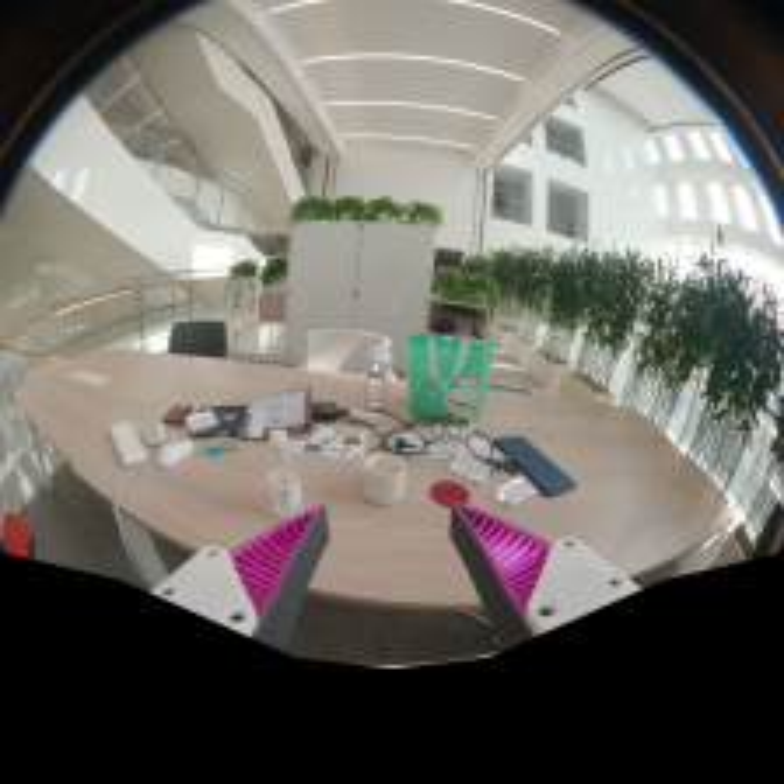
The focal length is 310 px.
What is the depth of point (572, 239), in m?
6.076
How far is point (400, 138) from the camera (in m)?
5.656
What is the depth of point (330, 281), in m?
2.964
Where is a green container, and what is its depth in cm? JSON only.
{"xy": [442, 372], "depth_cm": 92.5}
